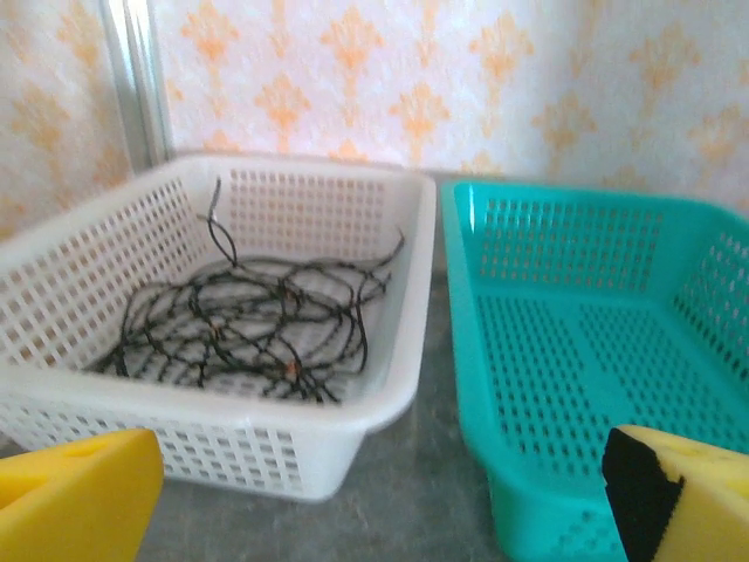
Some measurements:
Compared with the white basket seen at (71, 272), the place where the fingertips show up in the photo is lower.
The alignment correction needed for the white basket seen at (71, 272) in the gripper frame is 21.5 cm left and 6.3 cm down.
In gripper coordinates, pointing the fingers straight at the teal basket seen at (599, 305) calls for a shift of 22.0 cm right and 14.4 cm down.
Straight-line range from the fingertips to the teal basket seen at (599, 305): 42.2 cm.
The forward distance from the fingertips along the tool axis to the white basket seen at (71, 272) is 22.2 cm.
